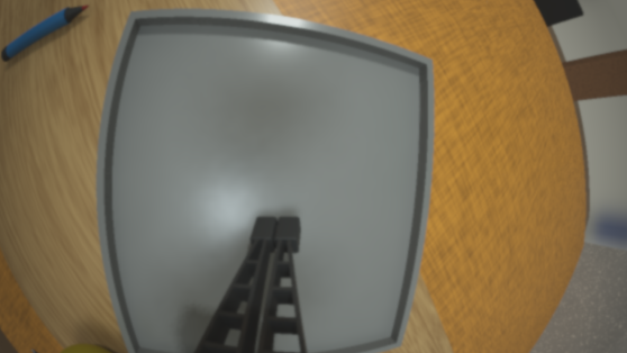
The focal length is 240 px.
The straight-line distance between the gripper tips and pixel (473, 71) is 20 centimetres.
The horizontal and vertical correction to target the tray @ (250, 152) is 1 centimetre to the left and 3 centimetres up.
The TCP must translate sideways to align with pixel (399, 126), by 7 centimetres to the right.
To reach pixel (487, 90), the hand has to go right.
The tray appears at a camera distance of 12 centimetres.
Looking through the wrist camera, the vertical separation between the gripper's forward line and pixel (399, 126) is 3 centimetres up.
